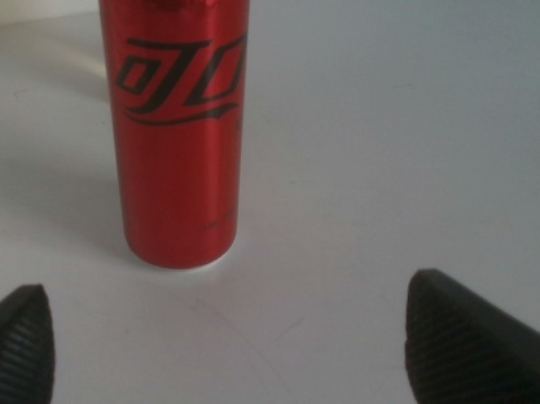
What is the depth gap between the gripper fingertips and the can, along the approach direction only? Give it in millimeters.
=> 110 mm
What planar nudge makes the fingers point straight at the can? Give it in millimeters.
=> left: 17 mm, up: 19 mm
